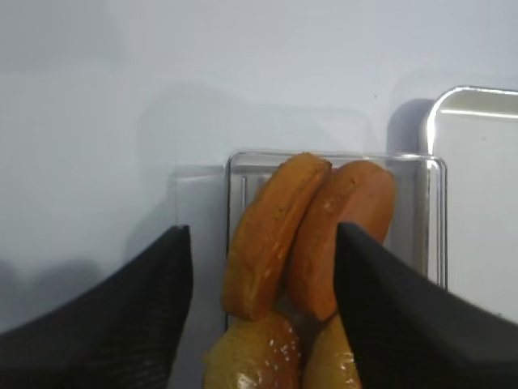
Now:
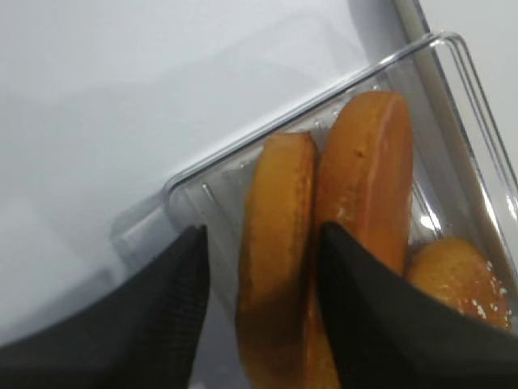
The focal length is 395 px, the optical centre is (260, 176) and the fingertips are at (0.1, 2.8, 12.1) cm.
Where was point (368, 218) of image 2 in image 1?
[341, 217]
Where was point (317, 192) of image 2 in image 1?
[319, 190]
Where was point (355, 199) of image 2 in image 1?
[339, 201]
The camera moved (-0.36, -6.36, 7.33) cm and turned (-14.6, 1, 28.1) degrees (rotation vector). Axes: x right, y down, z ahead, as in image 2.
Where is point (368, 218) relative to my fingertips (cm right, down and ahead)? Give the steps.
Same point in image 1: (341, 217)
Lens distortion: small
With the camera's turn undone = (341, 217) rotated by (14.6, -1, -28.1) degrees = (321, 78)
Parallax in y = 78 - 218 = -140 px
Pixels from centre = 78 - 176 = -98 px
Depth = (focal length · move down - pixels from centre · move ahead) / parallax = (395 · (-6.36) - (-98) · 7.33) / (-140) = (-2512.2 - (-718.34)) / (-140) = -1793.86 / (-140) = 12.8 cm
Right of the camera = (x - centre x) · depth / focal length = (368 - 260) · 12.8 / 395 = 3.5 cm
Down from the camera = (y - centre y) · depth / focal length = (218 - 176) · 12.8 / 395 = 1.4 cm
From the fingertips = (right, down, depth) - fingertips = (3.5, 1.4, 12.8) - (0.1, 2.8, 12.1) = (3.4, -1.4, 0.7) cm
Between the fingers? maybe
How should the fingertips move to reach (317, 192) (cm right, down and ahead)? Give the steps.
Same point in image 1: (319, 190)
Lens distortion: small
With the camera's turn undone = (319, 190) rotated by (14.6, -1, -28.1) degrees = (289, 63)
Parallax in y = 63 - 192 = -129 px
Pixels from centre = 63 - 176 = -113 px
Depth = (focal length · move down - pixels from centre · move ahead) / parallax = (395 · (-6.36) - (-113) · 7.33) / (-129) = (-2512.2 - (-828.29)) / (-129) = -1683.91 / (-129) = 13.1 cm
Right of the camera = (x - centre x) · depth / focal length = (317 - 260) · 13.1 / 395 = 1.9 cm
Down from the camera = (y - centre y) · depth / focal length = (192 - 176) · 13.1 / 395 = 0.5 cm
From the fingertips = (right, down, depth) - fingertips = (1.9, 0.5, 13.1) - (0.1, 2.8, 12.1) = (1.8, -2.3, 1.0) cm
Between the fingers? no
